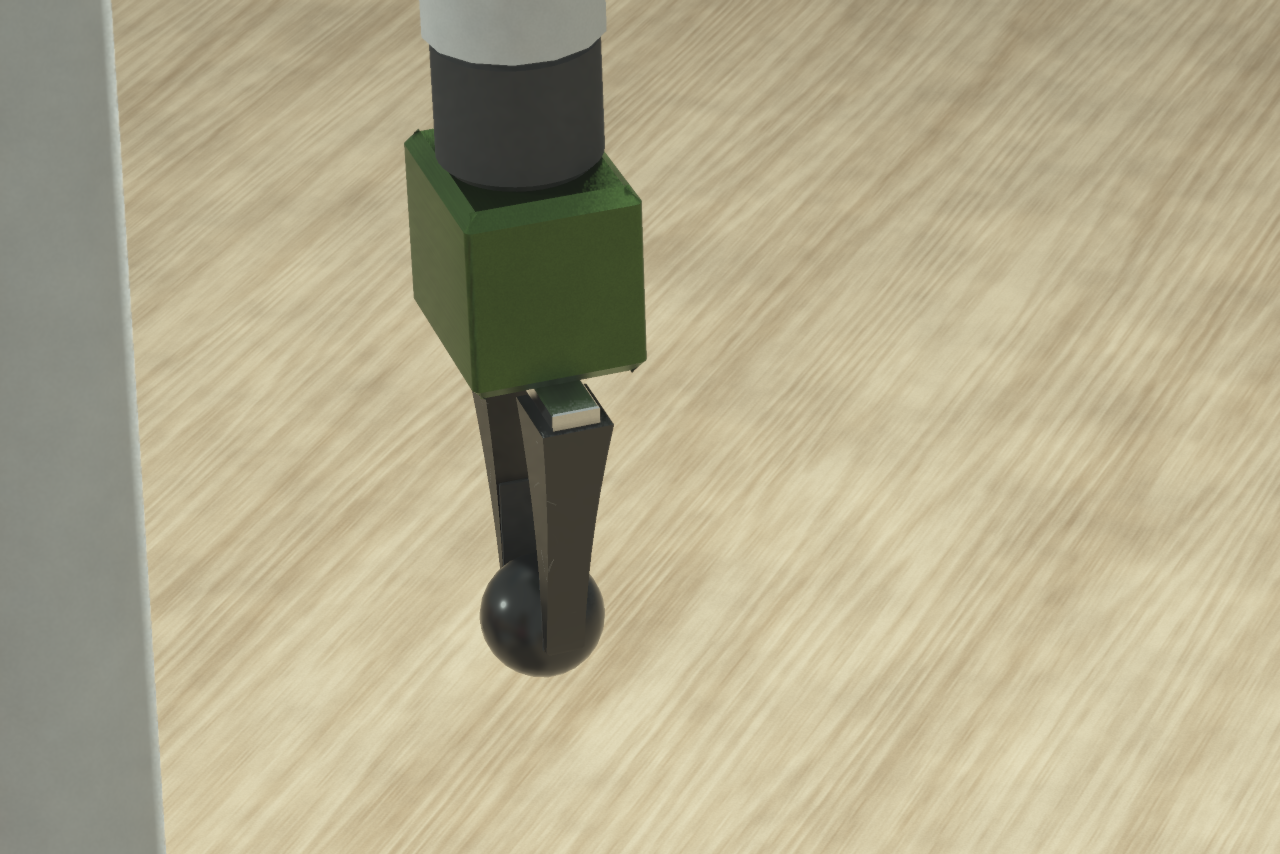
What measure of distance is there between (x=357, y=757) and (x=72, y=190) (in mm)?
751

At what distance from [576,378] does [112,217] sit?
0.43 m

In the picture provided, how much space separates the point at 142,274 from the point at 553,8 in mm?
738

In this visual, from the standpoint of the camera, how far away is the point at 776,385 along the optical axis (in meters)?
1.86

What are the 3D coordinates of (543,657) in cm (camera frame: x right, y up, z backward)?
(-3.0, -7.3, -136.5)

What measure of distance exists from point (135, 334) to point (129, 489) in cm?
99.3

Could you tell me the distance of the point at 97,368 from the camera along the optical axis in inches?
35.33

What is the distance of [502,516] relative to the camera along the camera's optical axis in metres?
1.38

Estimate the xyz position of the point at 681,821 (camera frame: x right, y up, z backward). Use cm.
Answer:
(1.5, -14.3, -156.8)

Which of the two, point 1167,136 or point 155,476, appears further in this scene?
point 1167,136

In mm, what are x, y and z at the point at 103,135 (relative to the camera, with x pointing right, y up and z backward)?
(-109, 59, -880)

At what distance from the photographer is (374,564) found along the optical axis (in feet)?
5.67

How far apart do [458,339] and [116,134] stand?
1.354 feet

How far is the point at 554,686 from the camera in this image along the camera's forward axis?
5.410 feet

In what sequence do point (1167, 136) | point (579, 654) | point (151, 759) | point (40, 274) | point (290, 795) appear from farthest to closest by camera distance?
point (1167, 136) → point (290, 795) → point (579, 654) → point (151, 759) → point (40, 274)

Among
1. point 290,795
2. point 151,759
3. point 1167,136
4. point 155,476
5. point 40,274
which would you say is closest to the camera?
point 40,274

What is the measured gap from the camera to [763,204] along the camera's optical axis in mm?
2017

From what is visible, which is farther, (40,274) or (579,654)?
(579,654)

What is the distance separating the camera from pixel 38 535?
0.91 meters

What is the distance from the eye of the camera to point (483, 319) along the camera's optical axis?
1281 millimetres

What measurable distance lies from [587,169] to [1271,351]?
0.67m

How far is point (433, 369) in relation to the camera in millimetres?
1875

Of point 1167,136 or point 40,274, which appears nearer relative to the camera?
point 40,274
